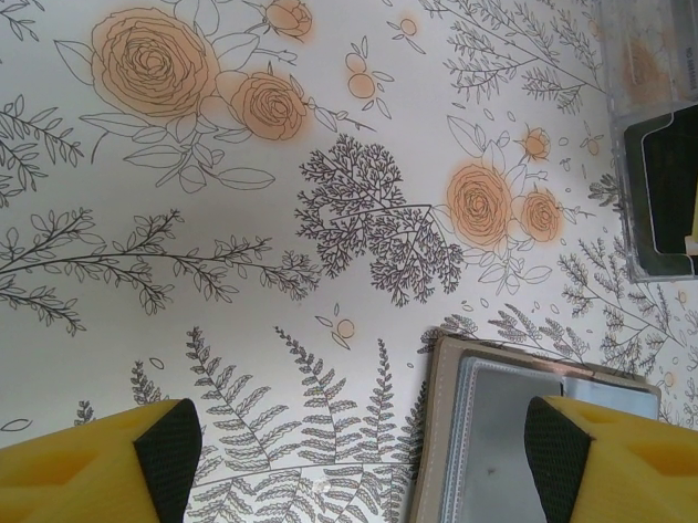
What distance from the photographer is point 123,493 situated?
0.07m

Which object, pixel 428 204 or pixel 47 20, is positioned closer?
pixel 47 20

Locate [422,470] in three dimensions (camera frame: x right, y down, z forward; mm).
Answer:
(29, 84, 172)

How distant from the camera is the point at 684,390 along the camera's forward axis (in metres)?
0.26

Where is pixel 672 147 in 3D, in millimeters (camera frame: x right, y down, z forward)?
(178, -63, 233)

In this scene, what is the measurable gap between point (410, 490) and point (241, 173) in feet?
0.47

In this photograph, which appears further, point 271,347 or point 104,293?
point 271,347

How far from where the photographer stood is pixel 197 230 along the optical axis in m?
0.15

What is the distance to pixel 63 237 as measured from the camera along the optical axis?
0.431 ft

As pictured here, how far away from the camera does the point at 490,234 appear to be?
20.7 centimetres

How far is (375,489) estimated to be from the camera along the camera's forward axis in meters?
0.17

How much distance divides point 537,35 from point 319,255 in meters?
0.18

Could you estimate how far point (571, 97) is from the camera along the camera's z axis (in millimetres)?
244

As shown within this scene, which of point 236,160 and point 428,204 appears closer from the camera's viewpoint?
point 236,160

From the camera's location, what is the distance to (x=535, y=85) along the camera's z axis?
231 millimetres

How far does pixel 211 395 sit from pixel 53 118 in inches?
3.98

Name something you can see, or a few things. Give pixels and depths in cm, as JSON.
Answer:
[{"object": "floral worktop", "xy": [218, 272], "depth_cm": 15.0}]

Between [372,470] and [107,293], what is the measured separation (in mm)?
116
